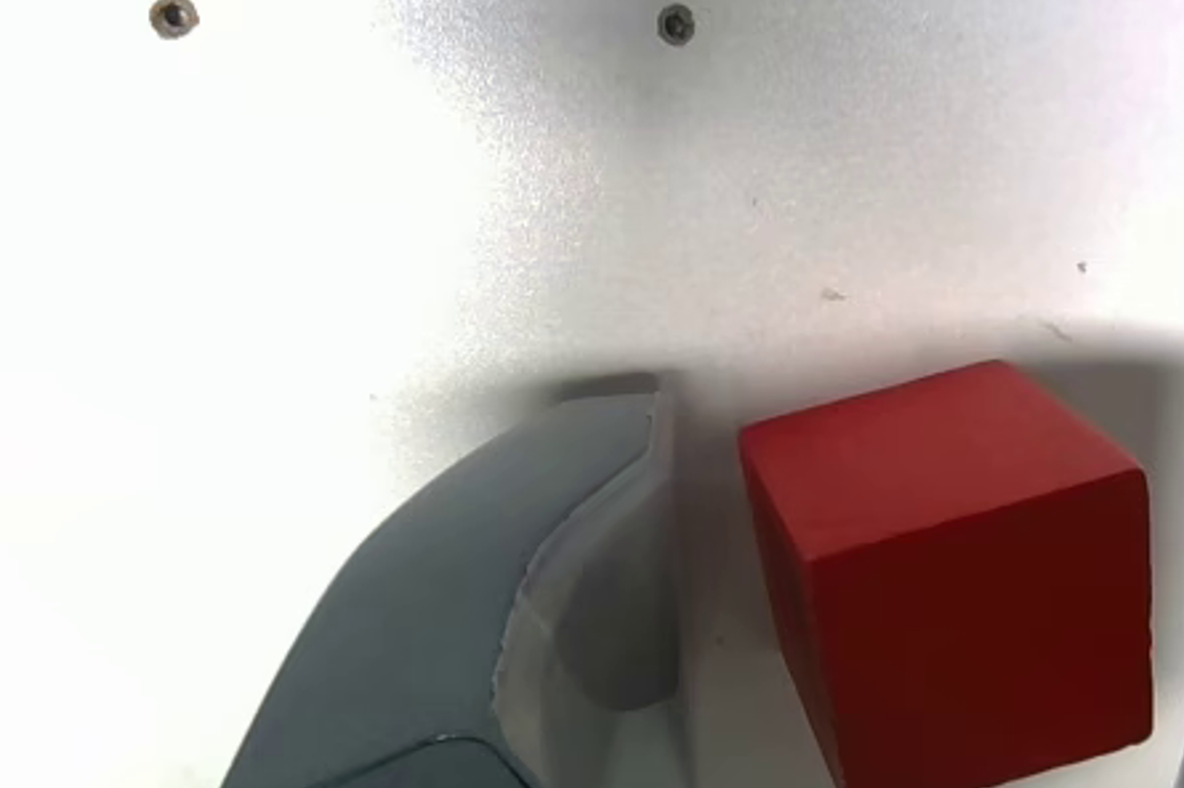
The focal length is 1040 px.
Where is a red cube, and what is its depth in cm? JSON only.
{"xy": [948, 576], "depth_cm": 11.8}
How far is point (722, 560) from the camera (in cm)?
15.8
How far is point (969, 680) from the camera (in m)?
0.123
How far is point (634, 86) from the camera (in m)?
0.129
